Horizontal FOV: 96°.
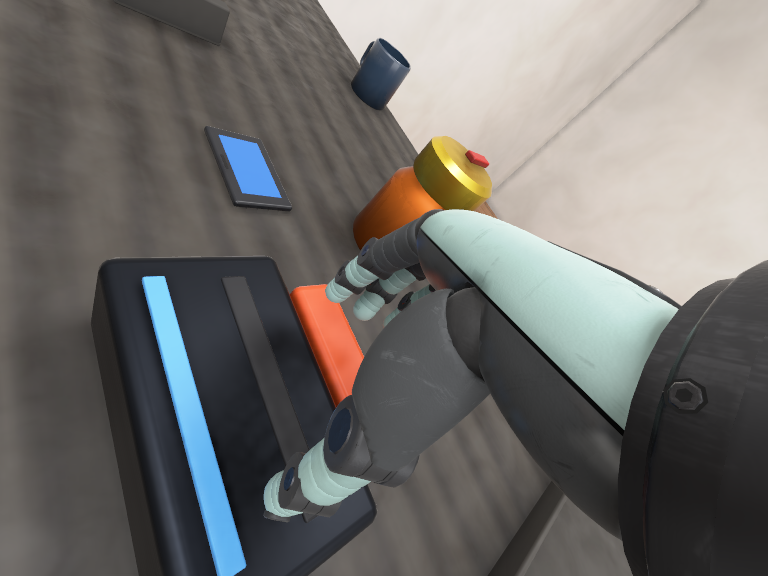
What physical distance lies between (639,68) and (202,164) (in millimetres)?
3259

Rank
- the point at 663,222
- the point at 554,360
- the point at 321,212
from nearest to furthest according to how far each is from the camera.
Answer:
the point at 554,360
the point at 321,212
the point at 663,222

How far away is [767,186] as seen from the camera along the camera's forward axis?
2.096 m

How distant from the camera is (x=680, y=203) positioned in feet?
7.783

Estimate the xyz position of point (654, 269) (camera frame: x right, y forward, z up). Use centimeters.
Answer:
(196.1, 249.7, 13.4)

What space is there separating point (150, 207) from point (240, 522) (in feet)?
0.829

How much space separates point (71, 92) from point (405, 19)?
60.28 inches

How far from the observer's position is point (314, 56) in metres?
0.684

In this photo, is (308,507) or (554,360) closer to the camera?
(554,360)

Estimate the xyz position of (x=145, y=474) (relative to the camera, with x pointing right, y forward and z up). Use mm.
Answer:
(-98, 142, -77)

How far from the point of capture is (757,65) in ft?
6.838

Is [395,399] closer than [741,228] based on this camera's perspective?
Yes

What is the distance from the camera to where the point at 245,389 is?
180 mm

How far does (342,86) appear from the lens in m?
0.686

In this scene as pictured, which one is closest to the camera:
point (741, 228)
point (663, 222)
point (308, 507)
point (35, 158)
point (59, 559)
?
point (308, 507)

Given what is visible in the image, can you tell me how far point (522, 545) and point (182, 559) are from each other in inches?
11.25

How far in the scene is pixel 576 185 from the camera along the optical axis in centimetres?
279.5

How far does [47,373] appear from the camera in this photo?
191mm

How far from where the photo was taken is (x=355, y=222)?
434mm

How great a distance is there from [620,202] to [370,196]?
2.811 meters

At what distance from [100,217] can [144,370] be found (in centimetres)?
16.7

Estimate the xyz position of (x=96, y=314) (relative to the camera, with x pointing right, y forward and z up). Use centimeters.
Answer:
(-15.9, 19.0, -1.5)
